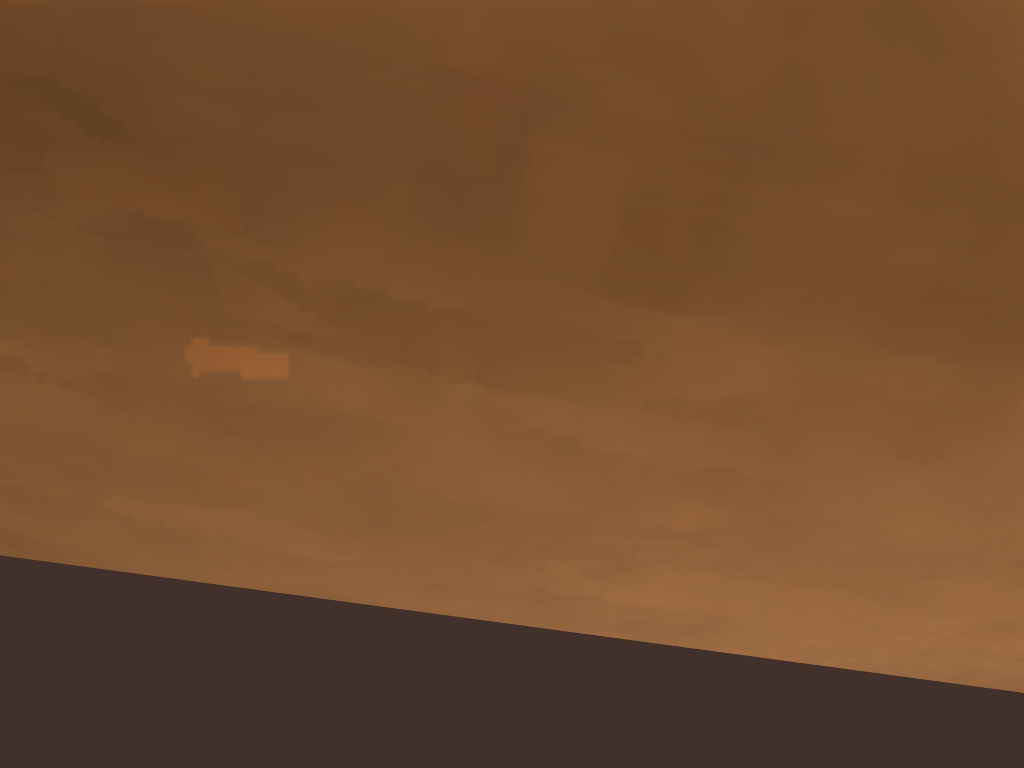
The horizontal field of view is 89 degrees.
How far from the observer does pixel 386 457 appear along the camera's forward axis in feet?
3.412

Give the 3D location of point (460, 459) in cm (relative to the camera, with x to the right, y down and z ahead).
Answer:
(-10.1, 14.9, 102.4)

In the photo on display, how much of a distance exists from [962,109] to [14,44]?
90.1 centimetres

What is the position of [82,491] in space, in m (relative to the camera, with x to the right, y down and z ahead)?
(-1.054, 0.264, 1.277)

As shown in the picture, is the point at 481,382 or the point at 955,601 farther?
the point at 955,601

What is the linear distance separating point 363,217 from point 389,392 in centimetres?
33.5

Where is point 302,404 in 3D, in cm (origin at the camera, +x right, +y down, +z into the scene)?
(-37.2, 3.6, 92.3)

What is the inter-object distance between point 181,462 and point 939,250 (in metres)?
1.352

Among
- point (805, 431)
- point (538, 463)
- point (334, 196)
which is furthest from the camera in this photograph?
point (538, 463)

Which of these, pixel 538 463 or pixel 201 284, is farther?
pixel 538 463

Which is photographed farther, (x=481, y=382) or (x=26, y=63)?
(x=481, y=382)

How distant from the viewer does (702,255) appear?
2.045 ft

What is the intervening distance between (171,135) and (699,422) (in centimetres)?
82.0

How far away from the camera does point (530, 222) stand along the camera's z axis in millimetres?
607

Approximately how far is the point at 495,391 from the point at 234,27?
0.555m

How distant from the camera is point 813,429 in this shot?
34.00 inches

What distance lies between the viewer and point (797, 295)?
2.157ft

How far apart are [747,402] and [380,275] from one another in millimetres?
589

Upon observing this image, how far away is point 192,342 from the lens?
2.684ft

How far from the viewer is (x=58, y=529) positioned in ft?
4.882

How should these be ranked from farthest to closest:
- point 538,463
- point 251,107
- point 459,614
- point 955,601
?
point 459,614 → point 955,601 → point 538,463 → point 251,107

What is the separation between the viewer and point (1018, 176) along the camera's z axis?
0.524 metres

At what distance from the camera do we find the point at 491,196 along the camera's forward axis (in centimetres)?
58.6
